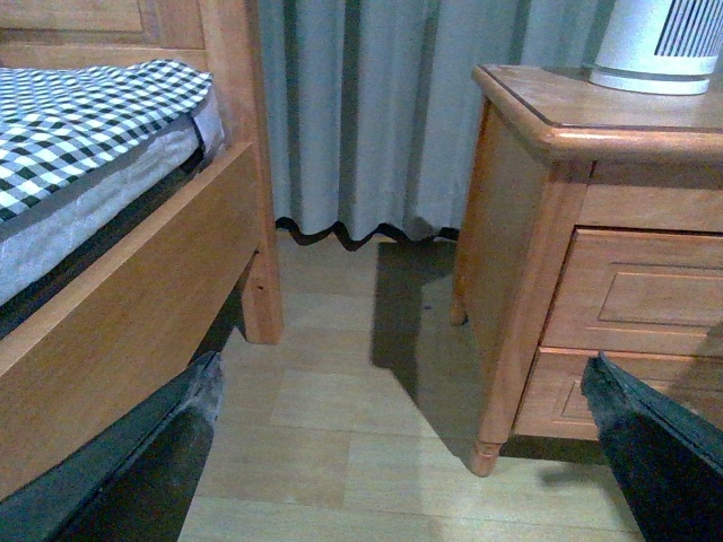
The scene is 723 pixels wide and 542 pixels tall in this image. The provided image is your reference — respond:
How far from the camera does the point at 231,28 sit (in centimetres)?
54.5

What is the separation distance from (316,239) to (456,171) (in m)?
0.41

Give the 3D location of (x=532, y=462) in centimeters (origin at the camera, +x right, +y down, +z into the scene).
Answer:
(24.6, 26.5, 64.2)

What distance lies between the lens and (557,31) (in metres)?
0.85

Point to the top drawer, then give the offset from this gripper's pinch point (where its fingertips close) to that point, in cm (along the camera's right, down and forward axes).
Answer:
[644, 294], offset (26.9, -0.5, 33.6)

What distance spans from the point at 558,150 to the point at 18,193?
387mm

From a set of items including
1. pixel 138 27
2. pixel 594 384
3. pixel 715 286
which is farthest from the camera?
pixel 138 27

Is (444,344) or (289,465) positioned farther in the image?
(444,344)

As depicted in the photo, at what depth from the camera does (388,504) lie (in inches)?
23.27

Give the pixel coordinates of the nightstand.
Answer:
(514, 226)

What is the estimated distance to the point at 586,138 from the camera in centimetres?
36.0

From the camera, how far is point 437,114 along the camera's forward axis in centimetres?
96.0

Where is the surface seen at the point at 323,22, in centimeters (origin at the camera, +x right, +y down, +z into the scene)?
(-7.3, -49.8, 87.2)

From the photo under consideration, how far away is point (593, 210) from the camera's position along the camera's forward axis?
403mm

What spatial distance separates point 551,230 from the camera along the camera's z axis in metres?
0.42

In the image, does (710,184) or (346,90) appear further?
(346,90)

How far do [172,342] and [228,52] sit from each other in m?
0.37

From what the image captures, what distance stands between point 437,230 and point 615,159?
750 millimetres

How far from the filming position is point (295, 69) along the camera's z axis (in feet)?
3.06
